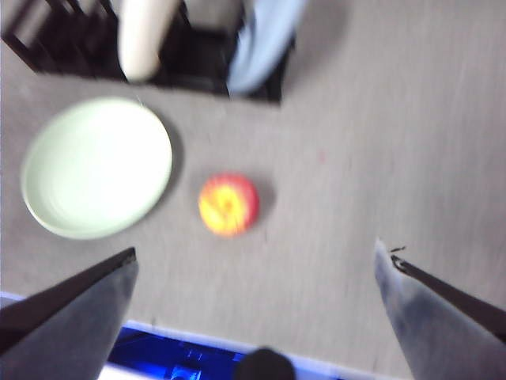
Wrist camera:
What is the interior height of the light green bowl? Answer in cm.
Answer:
2.3 cm
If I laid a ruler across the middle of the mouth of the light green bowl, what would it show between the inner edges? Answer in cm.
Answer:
17.9 cm
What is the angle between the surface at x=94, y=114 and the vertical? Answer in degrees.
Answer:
48 degrees
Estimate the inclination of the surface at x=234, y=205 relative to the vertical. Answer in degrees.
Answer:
78 degrees
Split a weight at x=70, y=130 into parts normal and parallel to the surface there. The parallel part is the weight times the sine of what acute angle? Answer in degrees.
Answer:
43 degrees
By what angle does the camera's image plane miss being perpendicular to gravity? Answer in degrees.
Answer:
21 degrees
